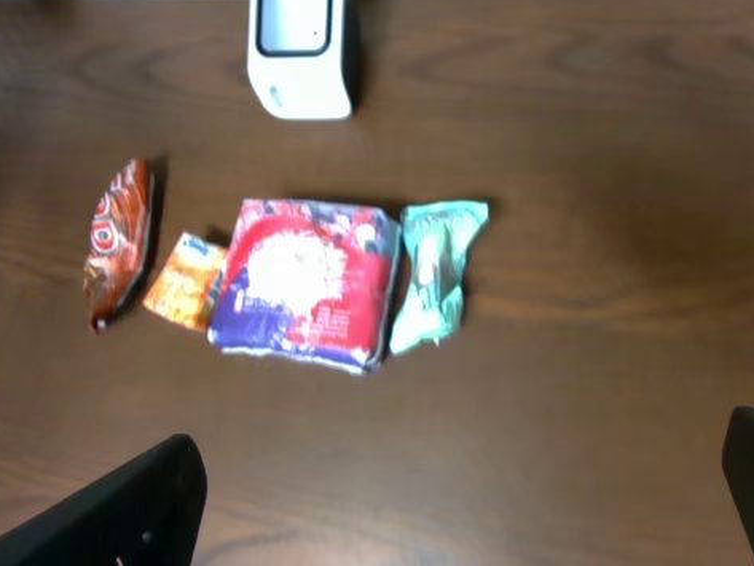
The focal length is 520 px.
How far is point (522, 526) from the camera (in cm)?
37.3
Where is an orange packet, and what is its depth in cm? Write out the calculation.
Location: (182, 295)
Edge pixels: (172, 321), (206, 242)
Span in the image = sqrt((206 - 172)**2 + (321 - 242)**2) = 86 px
Actual span ~ 7.1 cm
Distance from the camera = focal length * actual span / span in the image = 520 * 7.1 / 86 = 42.9 cm
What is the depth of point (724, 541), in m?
0.35
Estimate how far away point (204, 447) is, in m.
0.42
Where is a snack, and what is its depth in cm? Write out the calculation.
Location: (443, 224)
Edge pixels: (433, 342), (446, 202)
Span in the image = sqrt((446 - 433)**2 + (342 - 202)**2) = 141 px
Actual span ~ 11.3 cm
Distance from the camera = focal length * actual span / span in the image = 520 * 11.3 / 141 = 41.7 cm
